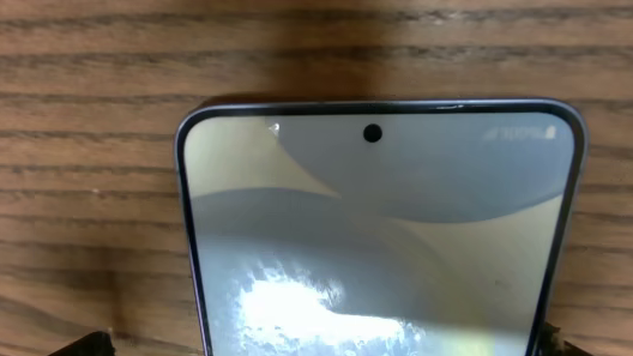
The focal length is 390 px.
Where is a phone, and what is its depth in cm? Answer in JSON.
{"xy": [377, 210], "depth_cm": 7.9}
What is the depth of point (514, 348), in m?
0.088
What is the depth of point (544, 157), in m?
0.074
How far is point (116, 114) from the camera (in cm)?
8.1
